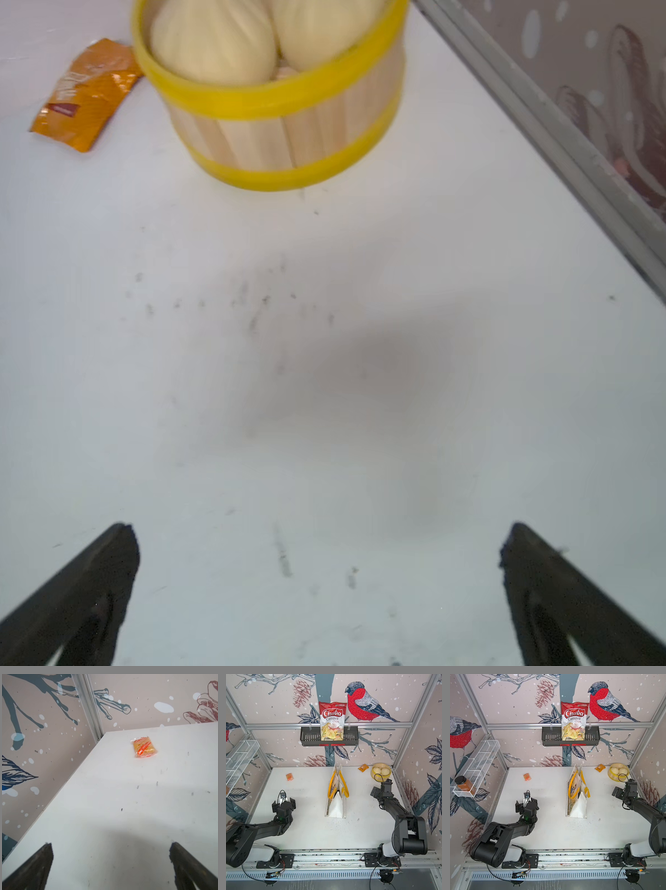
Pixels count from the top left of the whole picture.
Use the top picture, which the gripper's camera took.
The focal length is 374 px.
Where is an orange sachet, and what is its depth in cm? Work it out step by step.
Pixel: (86, 95)
Endpoints: (56, 140), (124, 44)
Size in pixels = sqrt((124 - 56)^2 + (140 - 44)^2) = 118 px
True size ≈ 9.8 cm
Distance = focal length * true size / size in pixels = 374 * 9.8 / 118 = 31.1 cm
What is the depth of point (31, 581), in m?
0.187
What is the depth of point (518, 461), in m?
0.173
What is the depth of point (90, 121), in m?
0.282
